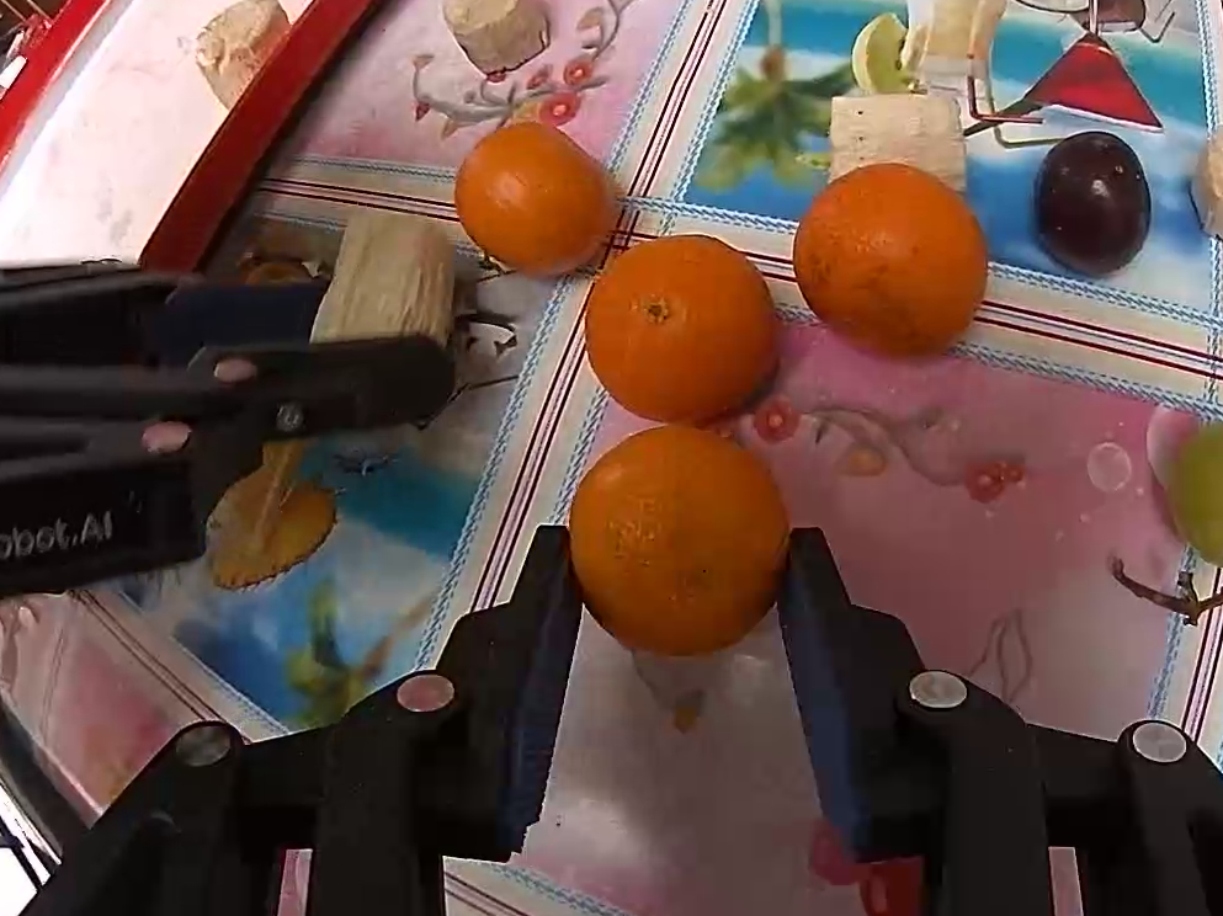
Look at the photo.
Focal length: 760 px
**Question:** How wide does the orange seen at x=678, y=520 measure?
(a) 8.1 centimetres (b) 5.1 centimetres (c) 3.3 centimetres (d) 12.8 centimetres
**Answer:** c

